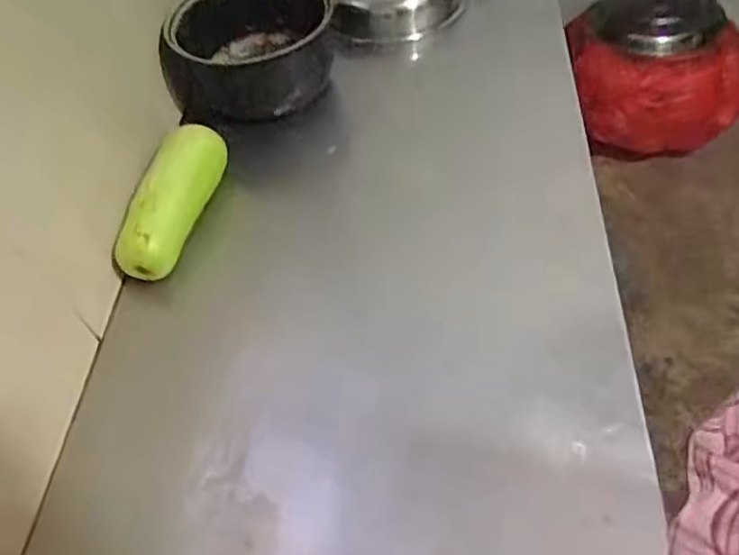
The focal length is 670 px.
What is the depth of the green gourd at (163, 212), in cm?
76.0
